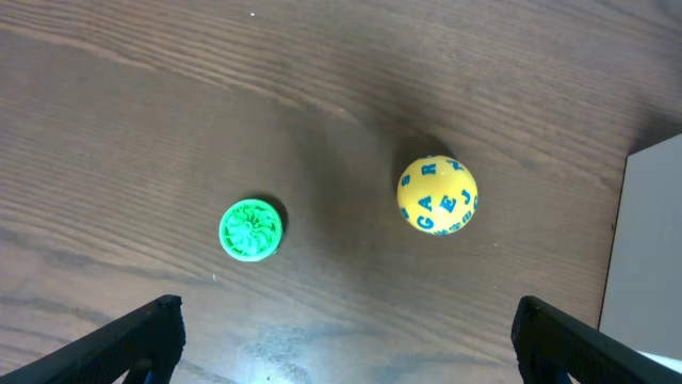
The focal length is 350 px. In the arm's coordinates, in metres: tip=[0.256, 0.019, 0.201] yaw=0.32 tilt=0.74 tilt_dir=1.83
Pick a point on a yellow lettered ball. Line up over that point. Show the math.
Yellow lettered ball: pixel (437, 182)
Where the gripper would land: (328, 300)
Offset right in the image ≈ 0.080 m
Offset up in the image ≈ 0.087 m
Image right, in the arm's axes = (cos(yaw), sin(yaw)) = (cos(0.32), sin(0.32)) = (0.949, 0.315)
Image up, in the arm's axes = (-sin(yaw), cos(yaw)) = (-0.315, 0.949)
Move = offset right × image right + offset up × image up = 0.080 × (0.949, 0.315) + 0.087 × (-0.315, 0.949) = (0.049, 0.108) m
Goal = tip + move = (0.256, 0.019) + (0.049, 0.108) = (0.305, 0.127) m
Length of the move = √(0.049² + 0.108²) = 0.119 m
Lined up already (within 0.02 m)? 0.119 ≥ 0.02, so no
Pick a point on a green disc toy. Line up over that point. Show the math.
Green disc toy: pixel (249, 233)
Where the gripper would land: (328, 300)
Offset right in the image ≈ -0.066 m
Offset up in the image ≈ 0.053 m
Image right, in the arm's axes = (cos(yaw), sin(yaw)) = (cos(0.32), sin(0.32)) = (0.949, 0.315)
Image up, in the arm's axes = (-sin(yaw), cos(yaw)) = (-0.315, 0.949)
Move = offset right × image right + offset up × image up = -0.066 × (0.949, 0.315) + 0.053 × (-0.315, 0.949) = (-0.079, 0.030) m
Goal = tip + move = (0.256, 0.019) + (-0.079, 0.030) = (0.177, 0.049) m
Length of the move = √((-0.079)² + 0.030²) = 0.085 m
Lined up already (within 0.02 m)? 0.085 ≥ 0.02, so no
